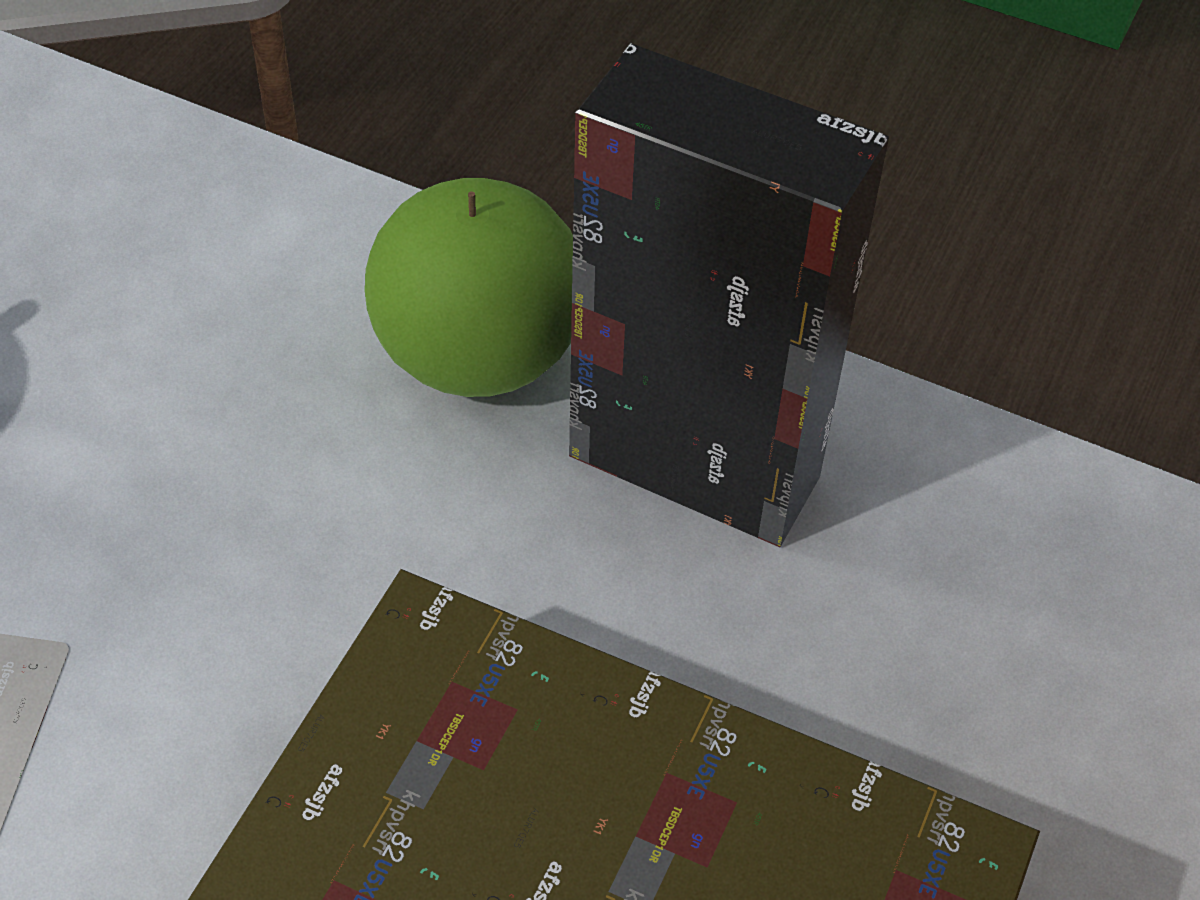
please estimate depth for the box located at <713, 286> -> about 56.2 centimetres
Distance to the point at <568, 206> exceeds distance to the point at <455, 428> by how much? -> about 134.2 centimetres
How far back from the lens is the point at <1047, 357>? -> about 189.9 centimetres
